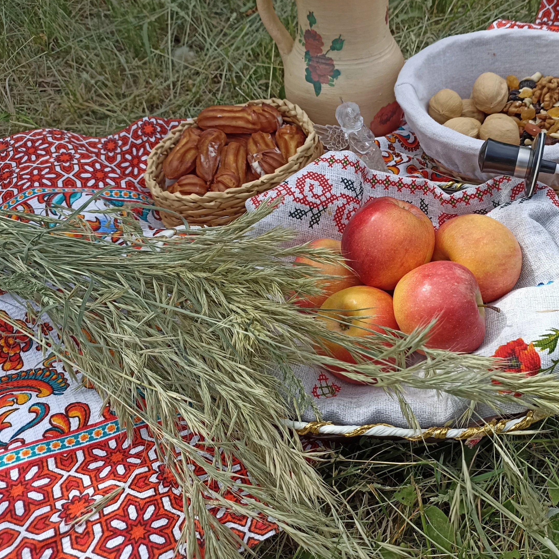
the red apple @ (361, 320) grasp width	3 inches.
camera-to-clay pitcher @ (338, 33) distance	30 inches.
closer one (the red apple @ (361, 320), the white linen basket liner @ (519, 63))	The red apple.
